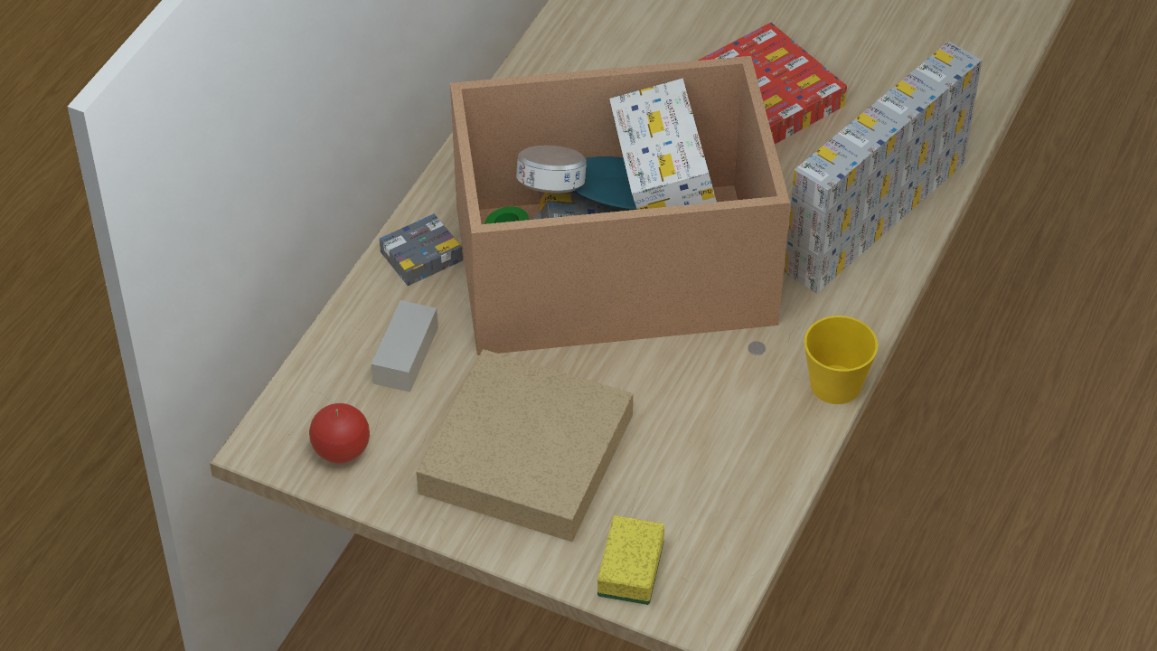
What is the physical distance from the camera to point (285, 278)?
3095 mm

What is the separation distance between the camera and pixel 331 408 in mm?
2863

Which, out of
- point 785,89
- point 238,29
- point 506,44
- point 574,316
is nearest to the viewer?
point 238,29

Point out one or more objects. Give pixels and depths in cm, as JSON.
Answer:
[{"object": "box", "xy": [420, 250], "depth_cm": 308.2}]

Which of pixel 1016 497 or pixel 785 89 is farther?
pixel 1016 497

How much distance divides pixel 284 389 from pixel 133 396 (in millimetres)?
204

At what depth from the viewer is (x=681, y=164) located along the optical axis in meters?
2.90

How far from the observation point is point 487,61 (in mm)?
3505

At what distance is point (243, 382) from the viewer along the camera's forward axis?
308.3 centimetres

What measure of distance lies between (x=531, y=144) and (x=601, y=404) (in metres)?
0.39

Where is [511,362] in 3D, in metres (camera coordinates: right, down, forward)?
(-0.082, 0.044, 2.937)

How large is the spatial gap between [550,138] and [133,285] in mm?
624

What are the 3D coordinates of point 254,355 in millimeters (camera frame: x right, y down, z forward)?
(-414, 39, 3087)

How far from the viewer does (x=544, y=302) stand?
9.660 ft

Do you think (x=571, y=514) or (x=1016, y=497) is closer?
(x=571, y=514)

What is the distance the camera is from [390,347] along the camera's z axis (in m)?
2.96

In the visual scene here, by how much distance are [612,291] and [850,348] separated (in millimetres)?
300

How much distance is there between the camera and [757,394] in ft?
9.71
